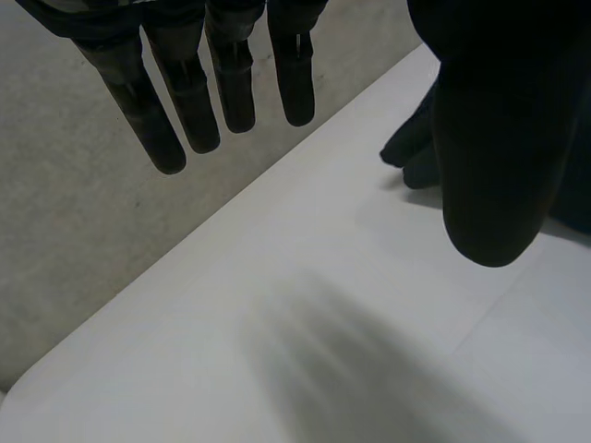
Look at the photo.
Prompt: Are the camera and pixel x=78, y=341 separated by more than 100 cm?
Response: no

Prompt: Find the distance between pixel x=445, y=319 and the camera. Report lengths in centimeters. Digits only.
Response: 23.6

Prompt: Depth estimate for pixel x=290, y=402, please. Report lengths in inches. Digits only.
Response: 9.9

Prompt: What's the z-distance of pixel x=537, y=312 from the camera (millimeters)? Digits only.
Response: 207

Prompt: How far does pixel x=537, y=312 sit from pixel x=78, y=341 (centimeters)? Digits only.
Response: 61.4

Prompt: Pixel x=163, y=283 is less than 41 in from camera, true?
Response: yes

